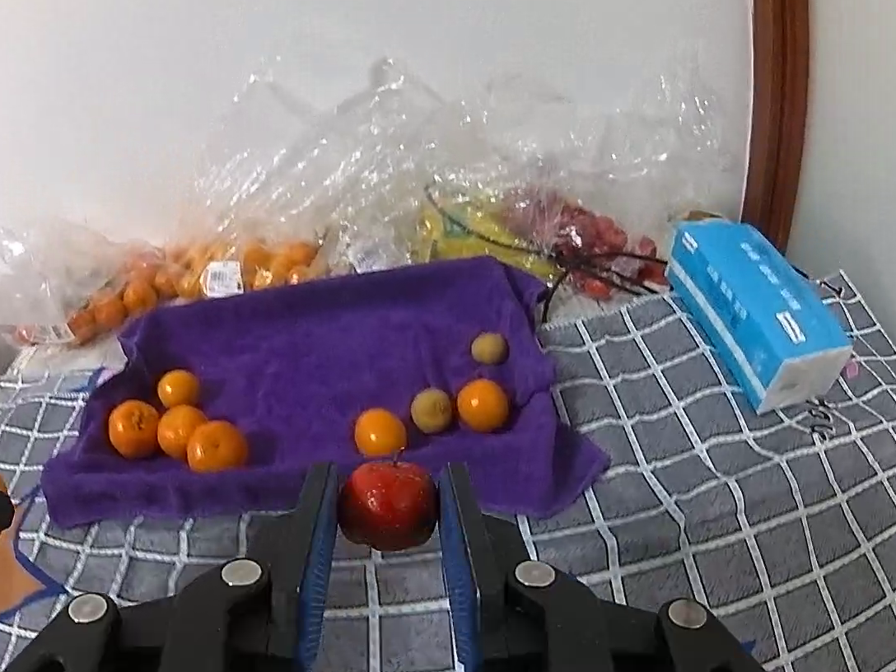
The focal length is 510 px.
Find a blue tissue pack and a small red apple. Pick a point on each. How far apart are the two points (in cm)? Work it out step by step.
Blue tissue pack: at (764, 318), depth ≈ 27.1 cm
Small red apple: at (389, 500), depth ≈ 11.1 cm
Offset across the image ≈ 25.8 cm
Depth offset = 27.1 − 11.1 = 16.0 cm
Distance = √(offset across the image² + depth offset²) = √(25.8² + 16.0²) = 30.4 cm
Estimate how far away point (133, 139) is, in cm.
50.0
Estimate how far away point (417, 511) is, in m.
0.11
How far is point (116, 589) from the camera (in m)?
0.27
